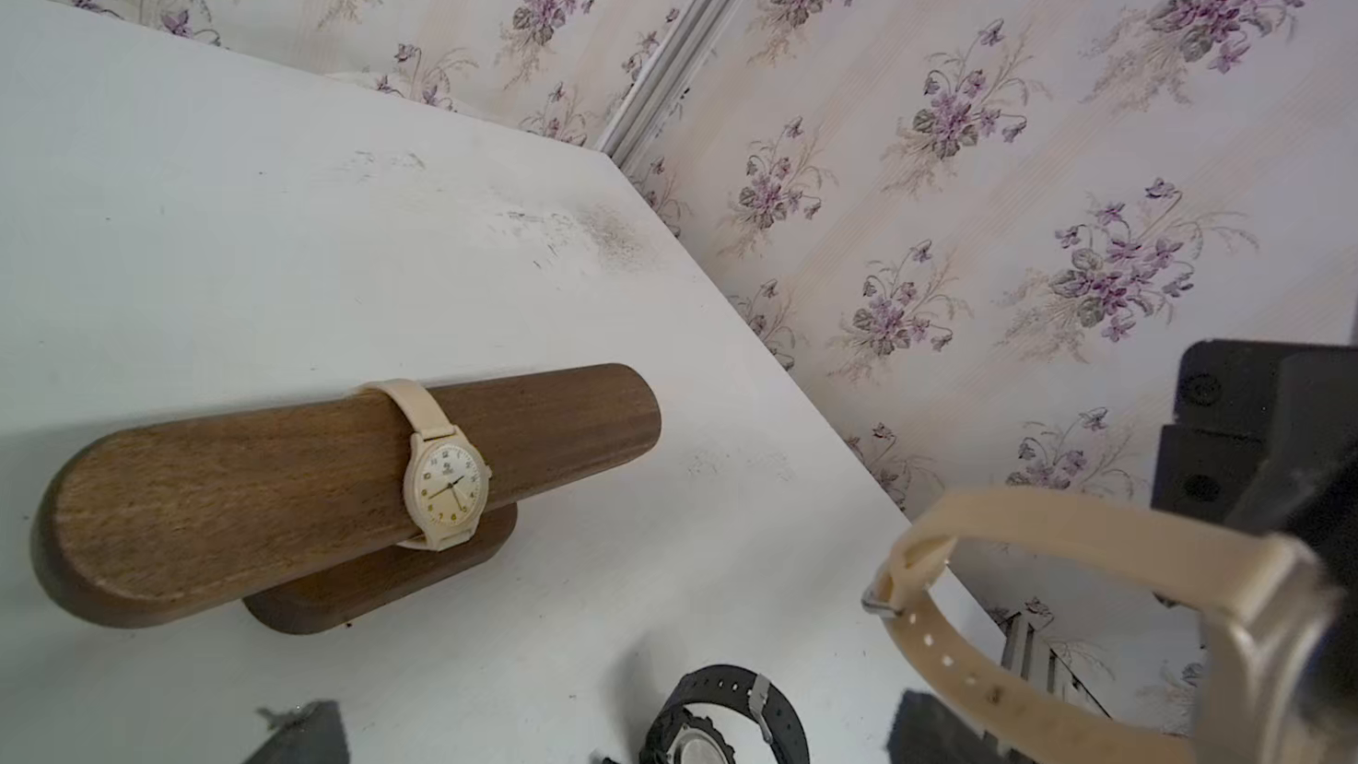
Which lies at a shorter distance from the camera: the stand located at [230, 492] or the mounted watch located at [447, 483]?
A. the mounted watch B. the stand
B.
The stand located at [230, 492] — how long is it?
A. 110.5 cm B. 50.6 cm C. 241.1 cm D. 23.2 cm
D.
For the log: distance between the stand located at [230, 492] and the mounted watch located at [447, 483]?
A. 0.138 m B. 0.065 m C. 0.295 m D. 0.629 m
B.
